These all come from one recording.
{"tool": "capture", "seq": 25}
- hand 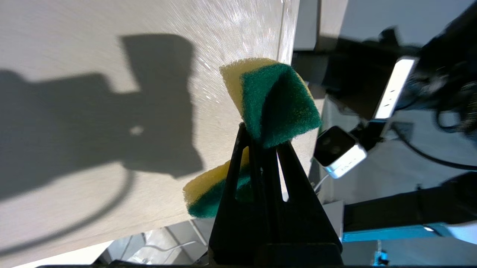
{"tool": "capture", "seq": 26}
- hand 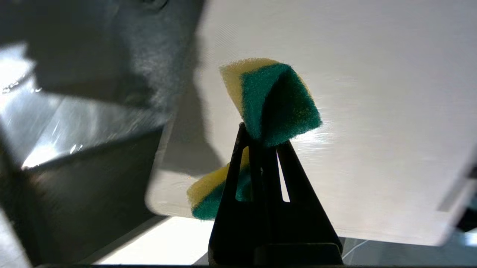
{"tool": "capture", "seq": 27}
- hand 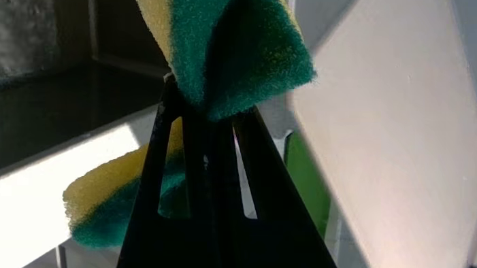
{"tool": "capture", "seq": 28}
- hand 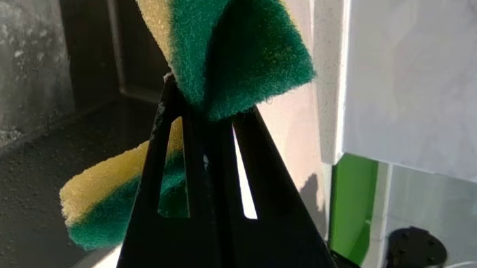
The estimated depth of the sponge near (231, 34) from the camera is 10.4 cm.
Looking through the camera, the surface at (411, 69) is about 63.1 cm away.
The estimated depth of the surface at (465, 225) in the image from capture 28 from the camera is 108.7 cm.
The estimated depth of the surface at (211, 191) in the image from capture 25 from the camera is 13.4 cm.
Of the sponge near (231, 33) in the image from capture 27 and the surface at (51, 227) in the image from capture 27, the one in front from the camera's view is the sponge near (231, 33) in the image from capture 27.
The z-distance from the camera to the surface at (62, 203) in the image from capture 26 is 28.5 cm.
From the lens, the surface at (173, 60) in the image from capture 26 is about 45.9 cm away.
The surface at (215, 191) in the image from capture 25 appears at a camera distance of 13.4 cm.
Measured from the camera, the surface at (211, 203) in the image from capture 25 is 13.7 cm away.
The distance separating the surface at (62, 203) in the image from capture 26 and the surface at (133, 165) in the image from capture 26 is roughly 9.5 cm.
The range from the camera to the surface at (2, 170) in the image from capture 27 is 36.9 cm.
